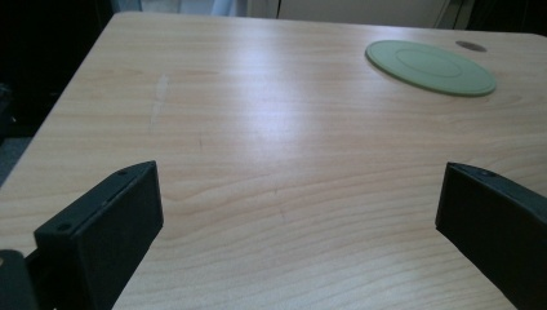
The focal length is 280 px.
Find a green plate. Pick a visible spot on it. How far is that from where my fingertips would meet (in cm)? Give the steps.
Where the fingertips would meet: pixel (297, 173), depth: about 11.4 cm
Green plate: pixel (421, 63), depth: about 35.6 cm
Forward = object depth - fingertip depth = 35.6 - 11.4 = 24.2 cm
Right of the fingertips: about 17.9 cm
Down from the fingertips: about -12.4 cm
Straight-line distance = sqrt(forward^2 + right^2 + down^2) = sqrt(24.2^2 + 17.9^2 + (-12.4)^2) = 32.6 cm
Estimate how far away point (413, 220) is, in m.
0.167
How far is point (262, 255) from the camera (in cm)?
14.0
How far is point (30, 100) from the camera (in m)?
0.974
